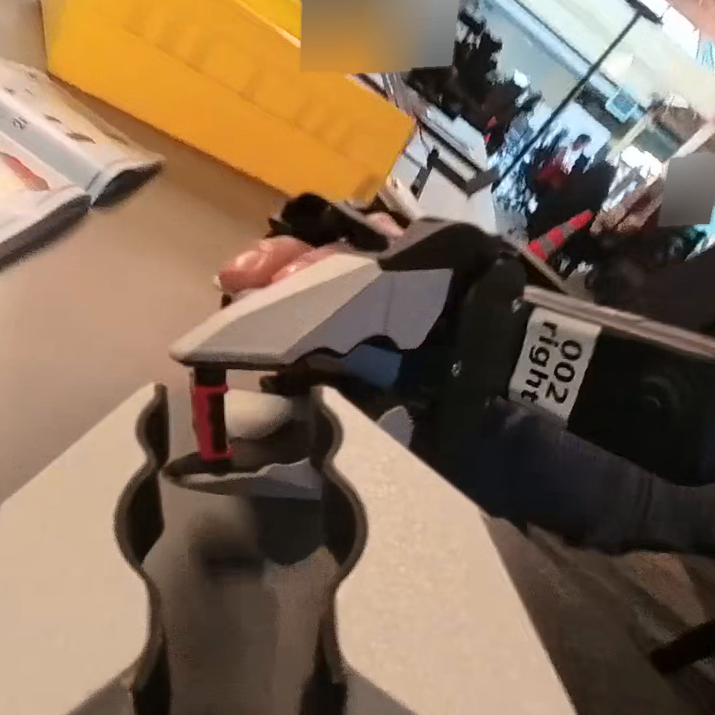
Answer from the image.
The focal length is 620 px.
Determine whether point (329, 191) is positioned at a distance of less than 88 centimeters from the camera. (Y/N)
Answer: Y
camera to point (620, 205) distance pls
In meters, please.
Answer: 5.214 meters
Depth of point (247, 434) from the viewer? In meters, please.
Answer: 0.195 meters
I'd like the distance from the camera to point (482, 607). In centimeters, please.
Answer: 8.0 centimeters
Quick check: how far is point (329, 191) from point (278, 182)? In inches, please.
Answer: 1.9 inches
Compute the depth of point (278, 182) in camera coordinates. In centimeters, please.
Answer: 56.5 centimeters
